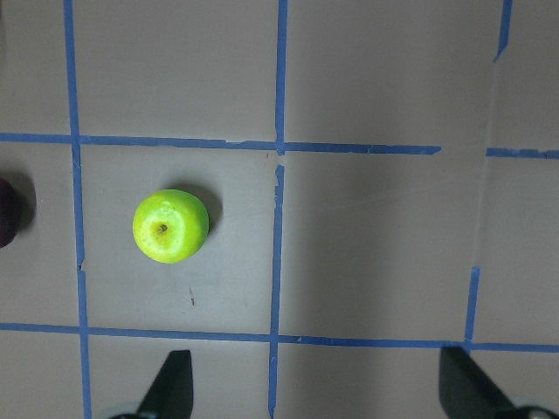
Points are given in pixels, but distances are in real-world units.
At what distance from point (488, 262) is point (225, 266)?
31.4 centimetres

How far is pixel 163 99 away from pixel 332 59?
0.192 m

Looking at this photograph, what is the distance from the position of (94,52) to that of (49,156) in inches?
5.15

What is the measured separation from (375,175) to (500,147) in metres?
0.143

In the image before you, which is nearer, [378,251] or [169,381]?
[169,381]

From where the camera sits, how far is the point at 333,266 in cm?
49.1

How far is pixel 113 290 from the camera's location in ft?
1.650

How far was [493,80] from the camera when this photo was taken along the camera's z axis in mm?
444

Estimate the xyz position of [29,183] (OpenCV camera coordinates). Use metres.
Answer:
(-0.303, -0.031, 0.480)

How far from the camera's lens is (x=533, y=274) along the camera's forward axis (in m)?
0.488

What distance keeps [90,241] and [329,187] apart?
29.4 cm

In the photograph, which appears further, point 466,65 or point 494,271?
point 494,271

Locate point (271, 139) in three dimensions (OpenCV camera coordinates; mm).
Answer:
(-18, -80, 464)

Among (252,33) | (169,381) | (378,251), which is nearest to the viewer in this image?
(169,381)

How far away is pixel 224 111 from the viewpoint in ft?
1.504

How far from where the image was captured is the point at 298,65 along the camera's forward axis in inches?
17.57

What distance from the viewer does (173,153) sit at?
1.541 ft

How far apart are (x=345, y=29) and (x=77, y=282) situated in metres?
0.432

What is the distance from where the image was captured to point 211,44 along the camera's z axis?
44.4 centimetres

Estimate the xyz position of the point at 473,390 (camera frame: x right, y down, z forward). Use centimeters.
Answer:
(5.3, 5.2, 11.6)

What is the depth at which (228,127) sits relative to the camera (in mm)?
462

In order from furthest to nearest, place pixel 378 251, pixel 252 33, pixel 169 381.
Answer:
pixel 378 251 → pixel 252 33 → pixel 169 381

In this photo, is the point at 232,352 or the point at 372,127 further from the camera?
the point at 232,352
